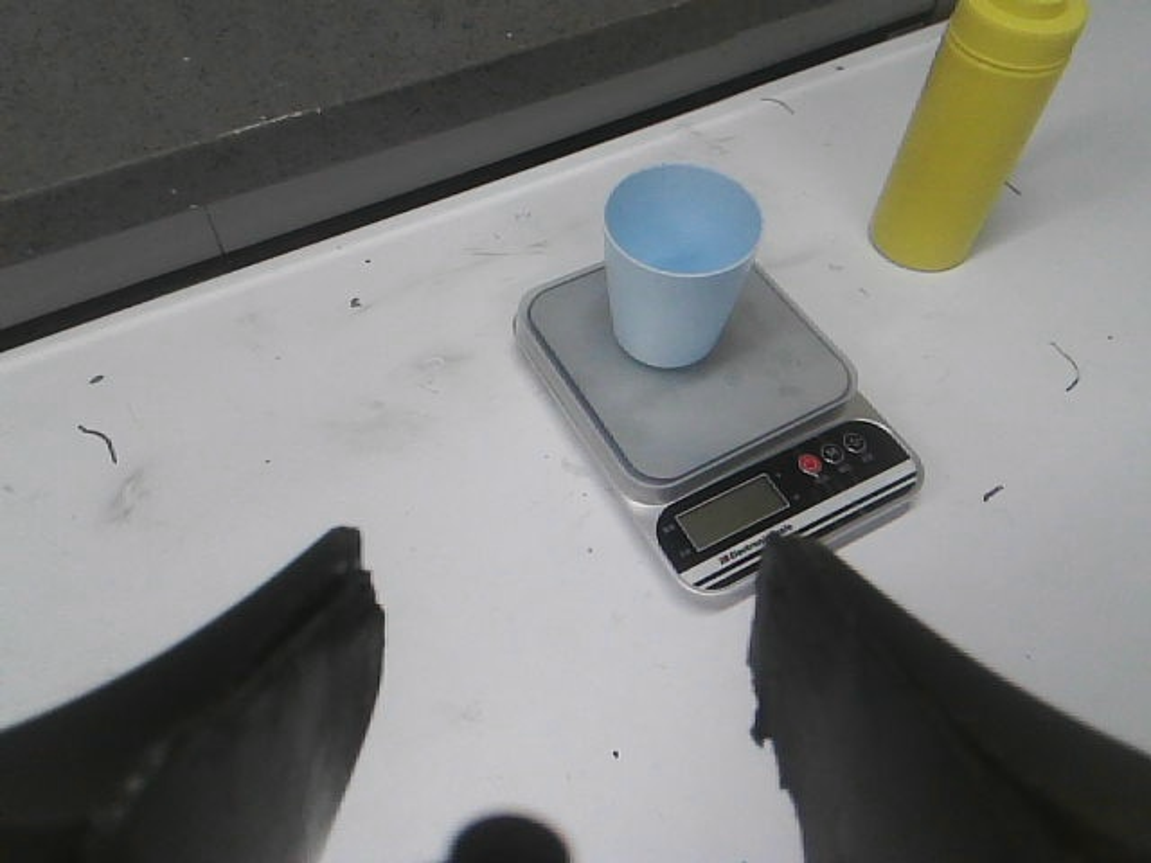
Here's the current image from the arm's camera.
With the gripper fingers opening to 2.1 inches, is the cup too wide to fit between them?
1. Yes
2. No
1

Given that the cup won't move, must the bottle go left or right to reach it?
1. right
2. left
2

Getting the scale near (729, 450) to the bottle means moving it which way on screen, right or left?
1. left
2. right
2

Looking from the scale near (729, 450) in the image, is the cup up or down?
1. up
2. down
1

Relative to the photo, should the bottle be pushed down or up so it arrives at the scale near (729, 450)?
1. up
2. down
2

